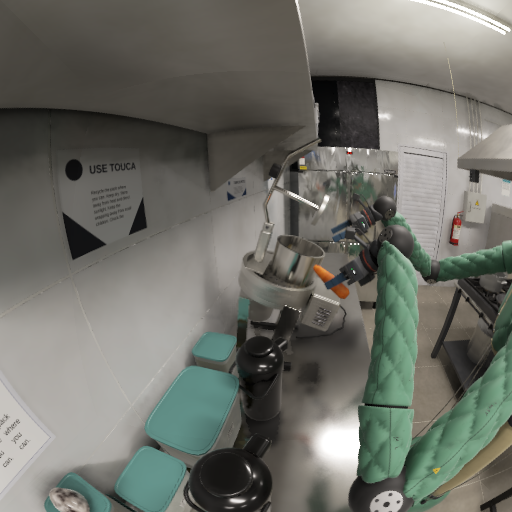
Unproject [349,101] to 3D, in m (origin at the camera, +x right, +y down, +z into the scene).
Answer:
(1.256, -2.075, 2.524)

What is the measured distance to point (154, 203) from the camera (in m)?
0.566

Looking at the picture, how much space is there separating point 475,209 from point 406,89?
1979 millimetres

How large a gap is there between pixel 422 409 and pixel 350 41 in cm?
333.4

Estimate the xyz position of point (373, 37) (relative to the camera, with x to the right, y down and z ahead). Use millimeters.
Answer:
(1100, -2046, 1328)

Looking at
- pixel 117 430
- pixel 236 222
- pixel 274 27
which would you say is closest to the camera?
pixel 274 27

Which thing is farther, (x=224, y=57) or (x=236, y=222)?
(x=236, y=222)

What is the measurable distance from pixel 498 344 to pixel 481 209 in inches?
132.92

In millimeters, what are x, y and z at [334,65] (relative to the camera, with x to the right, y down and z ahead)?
(958, -2324, 2107)

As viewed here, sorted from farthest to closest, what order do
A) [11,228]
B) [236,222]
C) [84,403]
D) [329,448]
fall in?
[236,222] > [329,448] > [84,403] > [11,228]

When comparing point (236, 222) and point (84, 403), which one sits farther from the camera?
point (236, 222)

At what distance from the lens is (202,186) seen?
0.811 meters

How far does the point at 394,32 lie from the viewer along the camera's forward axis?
45.16 inches

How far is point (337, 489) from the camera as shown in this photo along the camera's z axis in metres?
0.393

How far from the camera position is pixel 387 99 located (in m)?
2.350

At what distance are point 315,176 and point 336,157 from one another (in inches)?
11.86

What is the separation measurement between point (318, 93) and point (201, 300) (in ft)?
10.248

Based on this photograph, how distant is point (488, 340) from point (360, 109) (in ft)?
9.910

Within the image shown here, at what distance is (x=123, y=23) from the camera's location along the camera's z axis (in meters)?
0.115

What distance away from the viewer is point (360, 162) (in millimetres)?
2110

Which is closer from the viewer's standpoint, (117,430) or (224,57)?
(224,57)

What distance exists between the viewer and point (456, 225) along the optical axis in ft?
8.196

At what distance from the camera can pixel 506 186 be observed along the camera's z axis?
209.6 centimetres
